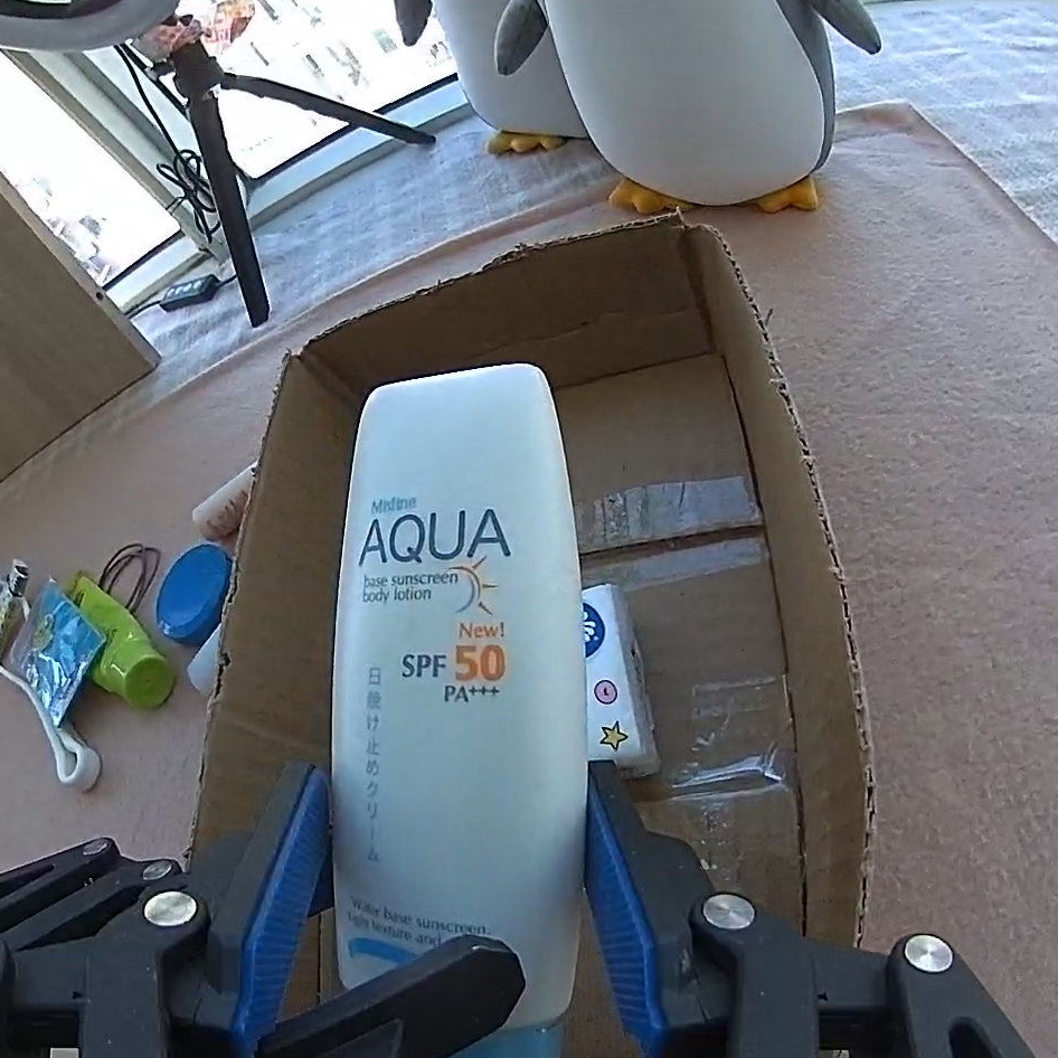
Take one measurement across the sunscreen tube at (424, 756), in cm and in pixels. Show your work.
True span ~ 4.2 cm
Endpoints: (333, 756), (585, 756)
Apparent span = 585 - 333 = 252 px
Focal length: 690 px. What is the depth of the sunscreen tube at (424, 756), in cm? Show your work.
Distance = focal length * true span / apparent span = 690 * 4.2 / 252 = 11.5 cm
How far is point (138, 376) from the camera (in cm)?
48.1
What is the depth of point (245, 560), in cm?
22.3
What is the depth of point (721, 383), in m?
0.230
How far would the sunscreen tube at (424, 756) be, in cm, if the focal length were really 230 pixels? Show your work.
Distance = focal length * true span / apparent span = 230 * 4.2 / 252 = 3.8 cm
